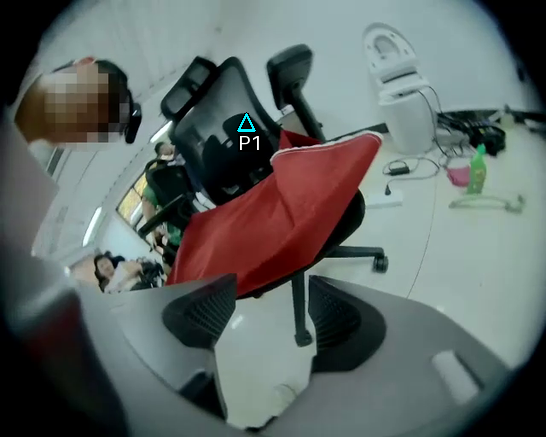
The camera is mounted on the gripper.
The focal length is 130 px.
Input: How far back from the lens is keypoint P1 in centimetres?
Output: 43.0
